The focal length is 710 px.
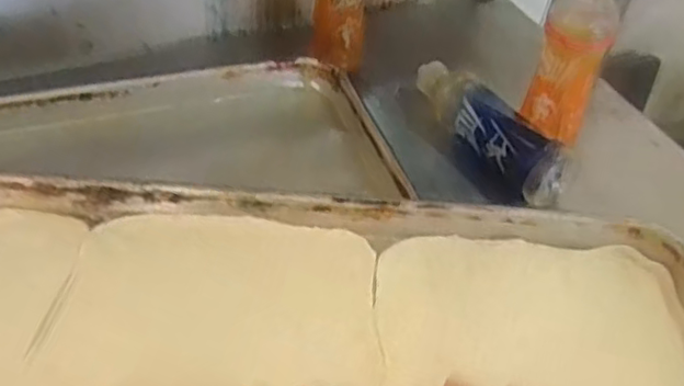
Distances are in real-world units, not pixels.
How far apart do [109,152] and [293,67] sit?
0.18 metres

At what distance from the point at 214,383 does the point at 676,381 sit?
26.7 centimetres

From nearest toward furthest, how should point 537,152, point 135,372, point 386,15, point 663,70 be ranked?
point 135,372, point 537,152, point 386,15, point 663,70

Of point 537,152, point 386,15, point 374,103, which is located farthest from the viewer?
point 386,15

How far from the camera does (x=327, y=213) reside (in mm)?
470

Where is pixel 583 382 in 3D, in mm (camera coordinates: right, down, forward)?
(138, 108, 403)

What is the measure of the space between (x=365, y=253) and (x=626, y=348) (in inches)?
6.63

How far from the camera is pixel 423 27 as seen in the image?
3.444 feet

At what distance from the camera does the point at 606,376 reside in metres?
0.41

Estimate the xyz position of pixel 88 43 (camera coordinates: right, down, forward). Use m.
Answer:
(-0.321, -0.189, 0.893)

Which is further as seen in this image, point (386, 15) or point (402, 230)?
point (386, 15)

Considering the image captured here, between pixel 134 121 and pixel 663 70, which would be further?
pixel 663 70

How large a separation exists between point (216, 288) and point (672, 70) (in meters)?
1.30

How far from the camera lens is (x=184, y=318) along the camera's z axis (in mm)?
428

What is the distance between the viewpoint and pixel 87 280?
436 mm

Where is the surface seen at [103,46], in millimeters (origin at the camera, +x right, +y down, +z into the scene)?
(-307, -189, 910)

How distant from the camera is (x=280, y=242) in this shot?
0.47 meters

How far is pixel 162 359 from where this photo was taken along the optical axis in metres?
0.41

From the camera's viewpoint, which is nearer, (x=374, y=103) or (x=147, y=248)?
(x=147, y=248)

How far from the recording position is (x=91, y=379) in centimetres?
39.1

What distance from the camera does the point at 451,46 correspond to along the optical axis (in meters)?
1.00

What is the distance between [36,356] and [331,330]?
168 mm

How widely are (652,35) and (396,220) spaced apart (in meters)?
1.11
